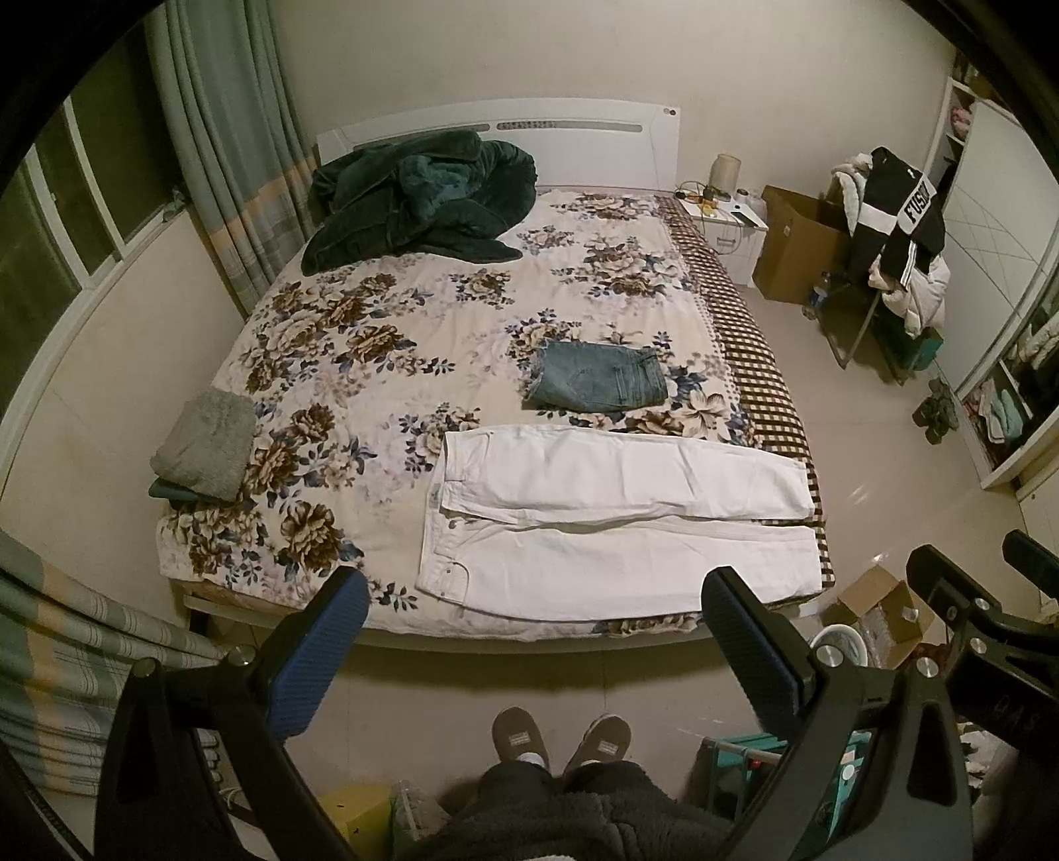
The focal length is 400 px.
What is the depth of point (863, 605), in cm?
101.2
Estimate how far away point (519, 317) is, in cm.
106.5
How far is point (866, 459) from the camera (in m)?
1.53
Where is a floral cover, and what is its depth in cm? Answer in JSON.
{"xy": [358, 363], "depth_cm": 98.1}
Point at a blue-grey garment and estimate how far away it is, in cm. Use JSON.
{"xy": [582, 378], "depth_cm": 90.0}
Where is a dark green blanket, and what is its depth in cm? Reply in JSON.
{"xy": [447, 193], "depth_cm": 135.1}
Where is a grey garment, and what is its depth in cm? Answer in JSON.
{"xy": [204, 455], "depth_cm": 71.5}
